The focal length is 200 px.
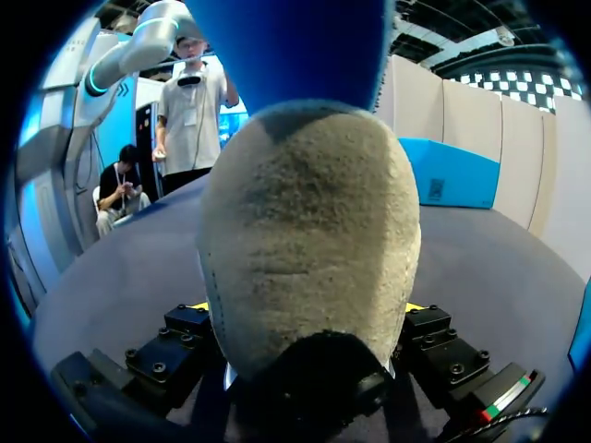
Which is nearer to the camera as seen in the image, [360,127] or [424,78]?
[360,127]

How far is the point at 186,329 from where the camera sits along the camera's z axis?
6.2 centimetres

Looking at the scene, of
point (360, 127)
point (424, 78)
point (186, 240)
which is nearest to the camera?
point (360, 127)

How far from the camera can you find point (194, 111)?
78.3 cm

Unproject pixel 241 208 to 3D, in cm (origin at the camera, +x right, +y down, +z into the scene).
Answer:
(-1.8, -0.5, 4.9)

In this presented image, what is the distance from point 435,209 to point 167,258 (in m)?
0.467

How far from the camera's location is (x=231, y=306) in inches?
2.04

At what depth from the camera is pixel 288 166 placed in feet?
0.153

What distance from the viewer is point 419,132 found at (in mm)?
1598

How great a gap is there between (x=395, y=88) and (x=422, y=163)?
166.0 cm

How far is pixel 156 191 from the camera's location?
2063 millimetres

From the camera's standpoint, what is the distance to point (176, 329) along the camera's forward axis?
0.061m

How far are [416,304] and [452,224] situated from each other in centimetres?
22.8

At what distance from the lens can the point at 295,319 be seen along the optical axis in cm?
4.8

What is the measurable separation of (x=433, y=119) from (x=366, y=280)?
235.5cm

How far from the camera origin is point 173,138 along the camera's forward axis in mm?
791

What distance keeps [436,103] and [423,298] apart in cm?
237.3

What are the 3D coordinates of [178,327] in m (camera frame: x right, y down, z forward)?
(-0.056, 0.043, 0.062)

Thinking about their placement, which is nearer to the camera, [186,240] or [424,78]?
[186,240]

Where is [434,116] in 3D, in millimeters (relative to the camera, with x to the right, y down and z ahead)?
(1387, -1214, 1548)

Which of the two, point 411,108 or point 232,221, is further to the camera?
point 411,108

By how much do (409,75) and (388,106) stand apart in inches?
19.83

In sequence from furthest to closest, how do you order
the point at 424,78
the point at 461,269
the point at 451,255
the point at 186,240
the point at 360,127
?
the point at 424,78
the point at 186,240
the point at 451,255
the point at 461,269
the point at 360,127
